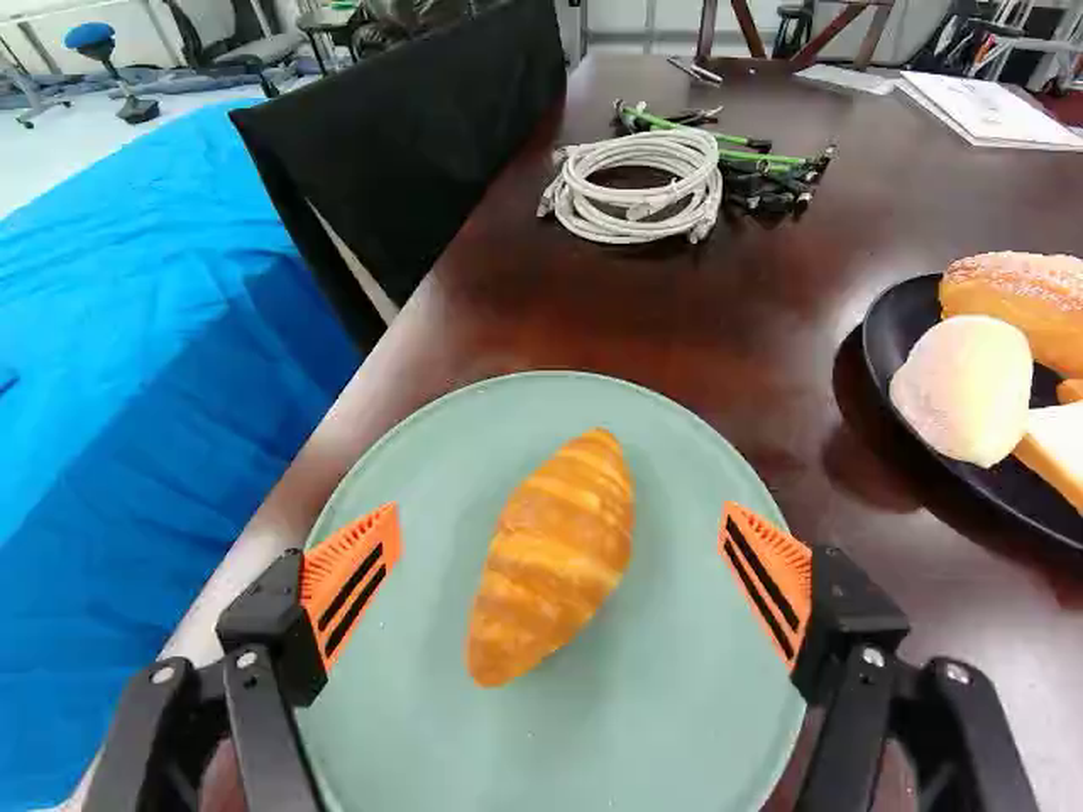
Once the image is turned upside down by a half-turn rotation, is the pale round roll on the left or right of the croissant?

left

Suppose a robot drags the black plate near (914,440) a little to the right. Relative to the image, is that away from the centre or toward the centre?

away from the centre

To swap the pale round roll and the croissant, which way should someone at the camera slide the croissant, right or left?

right

